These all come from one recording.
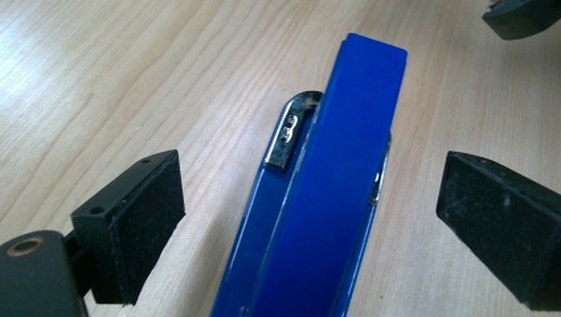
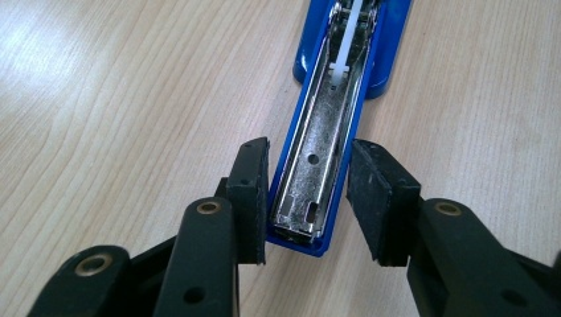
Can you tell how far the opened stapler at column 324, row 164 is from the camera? 101mm
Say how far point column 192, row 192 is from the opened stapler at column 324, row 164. 71mm
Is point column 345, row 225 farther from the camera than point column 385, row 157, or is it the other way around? point column 345, row 225
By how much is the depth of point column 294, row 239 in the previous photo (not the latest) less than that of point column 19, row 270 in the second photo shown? 47mm
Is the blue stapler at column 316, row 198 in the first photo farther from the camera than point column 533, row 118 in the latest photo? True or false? false
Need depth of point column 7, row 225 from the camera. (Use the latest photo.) 141mm
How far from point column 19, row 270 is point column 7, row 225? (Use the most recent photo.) 24mm
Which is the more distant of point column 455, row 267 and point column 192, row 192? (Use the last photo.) point column 192, row 192
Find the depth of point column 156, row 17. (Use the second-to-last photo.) 178mm
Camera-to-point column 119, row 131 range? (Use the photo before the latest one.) 146mm
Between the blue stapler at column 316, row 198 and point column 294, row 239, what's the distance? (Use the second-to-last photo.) 14mm
